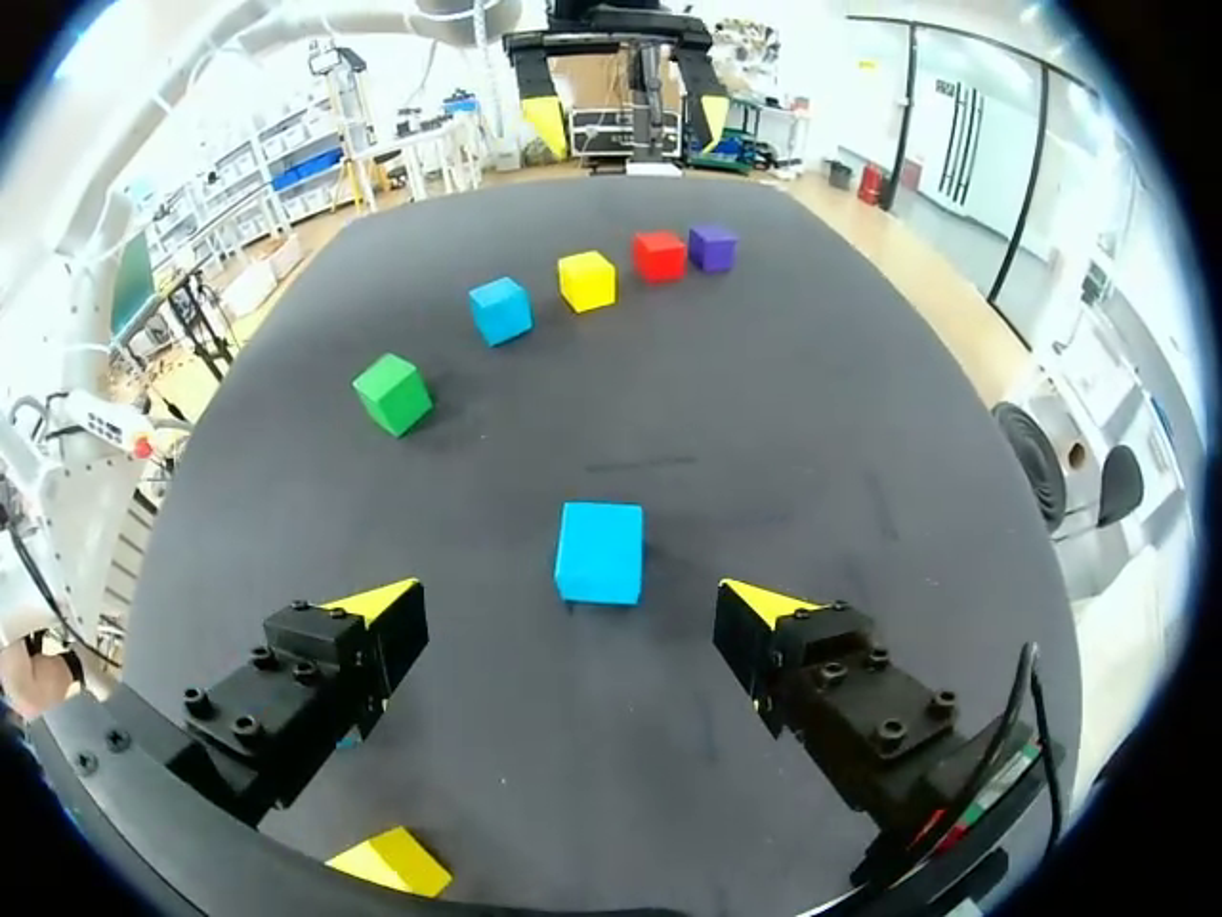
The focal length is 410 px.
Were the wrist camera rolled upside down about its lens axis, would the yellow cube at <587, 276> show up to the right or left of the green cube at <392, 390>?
left
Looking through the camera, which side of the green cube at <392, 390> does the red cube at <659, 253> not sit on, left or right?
left
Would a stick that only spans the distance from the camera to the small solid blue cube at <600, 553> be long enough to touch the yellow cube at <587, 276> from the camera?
no
